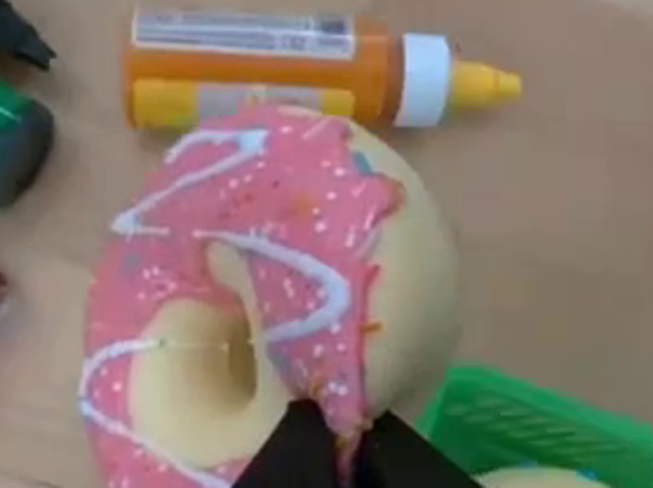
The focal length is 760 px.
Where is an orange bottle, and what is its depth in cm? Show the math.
Pixel: (299, 69)
Edge pixels: (123, 70), (501, 70)
Span in the image = 501 - 123 = 378 px
True span ~ 11.4 cm
Distance = focal length * true span / span in the image = 760 * 11.4 / 378 = 22.9 cm
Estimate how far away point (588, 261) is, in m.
0.248
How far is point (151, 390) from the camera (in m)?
0.117
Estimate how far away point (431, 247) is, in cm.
10.3
